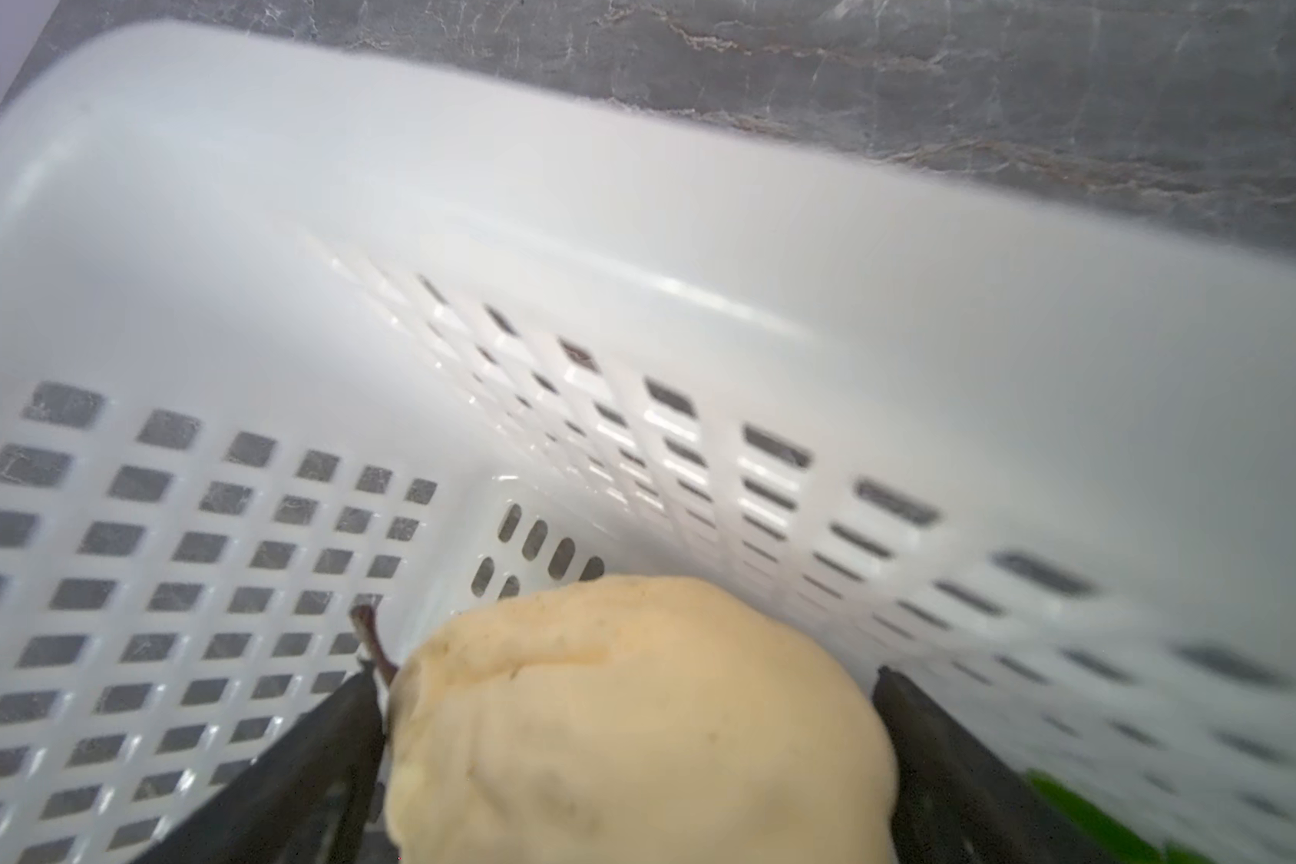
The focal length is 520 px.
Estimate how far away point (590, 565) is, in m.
0.136
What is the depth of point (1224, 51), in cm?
11.8
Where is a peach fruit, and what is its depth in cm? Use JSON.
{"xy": [629, 745], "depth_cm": 6.9}
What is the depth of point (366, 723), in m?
0.088
